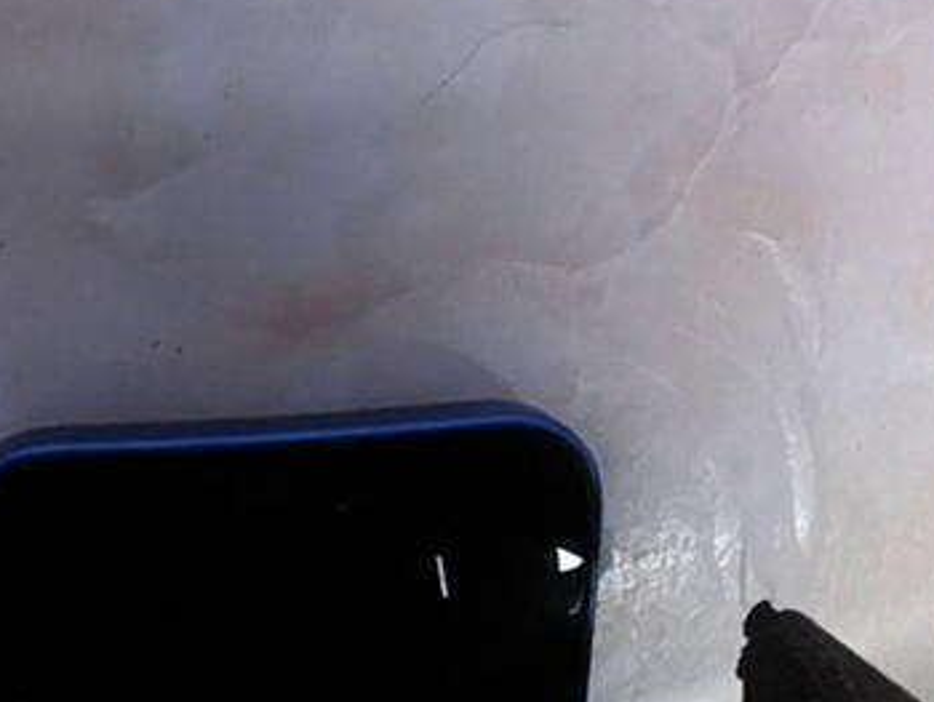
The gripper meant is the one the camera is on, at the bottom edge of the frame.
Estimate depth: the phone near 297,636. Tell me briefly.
9 cm, roughly.
